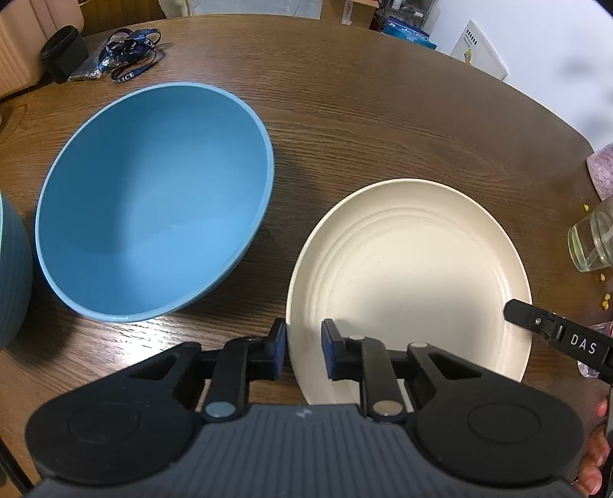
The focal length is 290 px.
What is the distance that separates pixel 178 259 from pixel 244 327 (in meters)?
0.066

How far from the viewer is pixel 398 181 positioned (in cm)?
19.0

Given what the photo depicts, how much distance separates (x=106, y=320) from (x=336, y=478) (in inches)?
4.60

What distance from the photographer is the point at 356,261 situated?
0.191m

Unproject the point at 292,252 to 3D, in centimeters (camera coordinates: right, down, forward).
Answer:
(-0.9, -0.2, 20.2)

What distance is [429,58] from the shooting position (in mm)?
304

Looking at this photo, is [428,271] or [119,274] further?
[428,271]

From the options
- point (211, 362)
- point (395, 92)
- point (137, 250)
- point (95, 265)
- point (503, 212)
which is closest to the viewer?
point (211, 362)

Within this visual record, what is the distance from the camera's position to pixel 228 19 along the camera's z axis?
0.944 ft

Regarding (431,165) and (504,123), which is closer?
(431,165)

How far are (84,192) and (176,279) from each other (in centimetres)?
9.4

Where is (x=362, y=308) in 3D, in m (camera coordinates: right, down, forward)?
(0.038, 0.035, 0.184)

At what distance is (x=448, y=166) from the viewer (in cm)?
24.4

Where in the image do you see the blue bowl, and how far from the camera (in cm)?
(153,199), 19.2 cm

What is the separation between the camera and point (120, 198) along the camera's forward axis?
0.597 feet

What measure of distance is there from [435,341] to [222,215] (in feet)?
0.570

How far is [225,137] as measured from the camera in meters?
0.163

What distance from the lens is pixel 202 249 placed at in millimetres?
189
